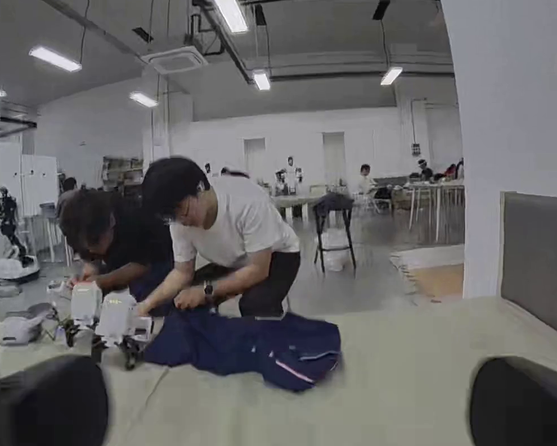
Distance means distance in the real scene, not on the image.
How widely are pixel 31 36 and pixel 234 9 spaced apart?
19.432ft

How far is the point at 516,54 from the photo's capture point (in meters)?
0.810

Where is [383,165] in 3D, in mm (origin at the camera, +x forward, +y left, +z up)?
(8358, -2888, 1571)

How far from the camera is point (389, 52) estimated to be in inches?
327.79

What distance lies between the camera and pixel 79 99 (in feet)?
28.032

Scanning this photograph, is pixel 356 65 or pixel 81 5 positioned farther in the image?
pixel 356 65

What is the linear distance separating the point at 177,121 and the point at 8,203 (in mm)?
6171

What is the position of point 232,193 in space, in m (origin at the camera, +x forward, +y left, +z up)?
(1.211, 0.176, 0.112)

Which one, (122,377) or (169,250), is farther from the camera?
(169,250)

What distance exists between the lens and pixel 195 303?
1.130 meters

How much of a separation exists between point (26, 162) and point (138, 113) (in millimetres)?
4904

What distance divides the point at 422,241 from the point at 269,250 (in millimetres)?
3415

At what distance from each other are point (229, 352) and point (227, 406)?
0.214 m

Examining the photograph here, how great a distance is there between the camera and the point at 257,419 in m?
0.564

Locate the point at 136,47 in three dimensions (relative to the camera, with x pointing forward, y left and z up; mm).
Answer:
(7686, 4117, 4975)

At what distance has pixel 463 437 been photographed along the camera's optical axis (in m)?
0.423

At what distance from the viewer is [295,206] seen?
7.993m

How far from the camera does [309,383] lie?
64.8 centimetres

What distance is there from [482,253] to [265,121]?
7855 mm

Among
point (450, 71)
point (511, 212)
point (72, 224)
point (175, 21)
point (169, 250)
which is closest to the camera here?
point (511, 212)

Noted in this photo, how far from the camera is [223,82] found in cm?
843.6

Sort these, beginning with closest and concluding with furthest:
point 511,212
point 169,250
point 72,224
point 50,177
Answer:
point 511,212, point 72,224, point 169,250, point 50,177
